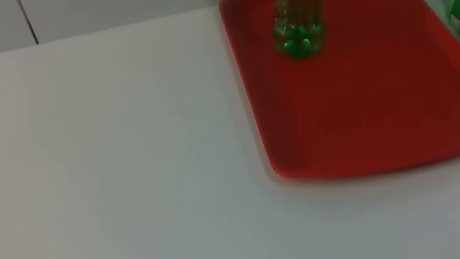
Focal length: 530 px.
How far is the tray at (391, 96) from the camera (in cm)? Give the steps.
Physical size ≈ 25.9 cm
Edges: (250, 102), (451, 36)
Size in the image = sqrt((451 - 250)^2 + (102 - 36)^2) = 212 px
Distance = focal length * physical size / size in the image = 530 * 25.9 / 212 = 64.8 cm
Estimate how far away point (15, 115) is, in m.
0.619
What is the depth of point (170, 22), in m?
0.725
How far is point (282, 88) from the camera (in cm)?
61.8
